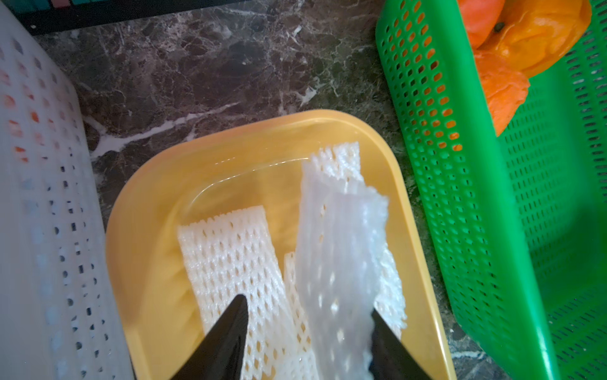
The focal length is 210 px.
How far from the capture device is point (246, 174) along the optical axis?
0.172 metres

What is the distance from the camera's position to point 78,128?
14.4cm

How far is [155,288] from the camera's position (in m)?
0.121

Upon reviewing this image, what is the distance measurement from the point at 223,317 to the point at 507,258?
0.443ft

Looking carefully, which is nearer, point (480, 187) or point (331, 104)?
point (480, 187)

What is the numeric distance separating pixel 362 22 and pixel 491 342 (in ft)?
0.877

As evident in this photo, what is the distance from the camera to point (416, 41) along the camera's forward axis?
0.139m

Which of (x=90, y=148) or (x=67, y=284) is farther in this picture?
(x=90, y=148)

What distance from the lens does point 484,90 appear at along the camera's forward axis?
0.136m

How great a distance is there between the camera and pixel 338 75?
0.197 m

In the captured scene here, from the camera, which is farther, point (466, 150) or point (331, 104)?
point (331, 104)

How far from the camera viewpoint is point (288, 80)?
0.188 metres

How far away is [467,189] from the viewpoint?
5.18 inches

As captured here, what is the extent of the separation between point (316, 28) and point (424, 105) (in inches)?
4.65

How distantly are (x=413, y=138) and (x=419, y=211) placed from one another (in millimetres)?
68

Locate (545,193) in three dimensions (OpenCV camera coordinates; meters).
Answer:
(0.267, 0.010, 0.229)

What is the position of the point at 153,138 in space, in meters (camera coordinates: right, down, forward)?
(-0.113, -0.033, 0.166)
